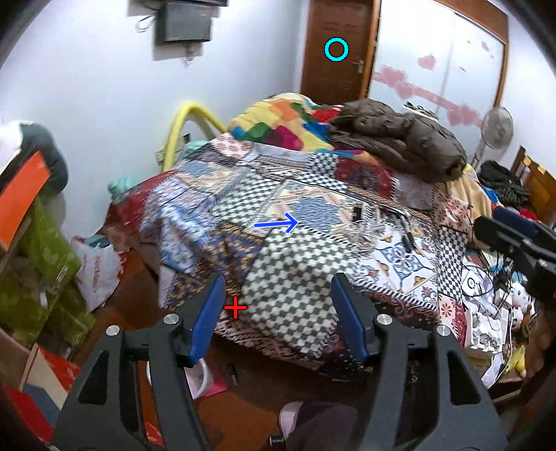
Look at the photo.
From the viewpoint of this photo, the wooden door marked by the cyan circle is 201.0 cm away.
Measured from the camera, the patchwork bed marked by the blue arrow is 48.1 cm away.
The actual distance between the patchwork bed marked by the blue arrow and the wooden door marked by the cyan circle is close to 283.2 cm.
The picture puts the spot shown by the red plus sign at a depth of 41.2 cm.
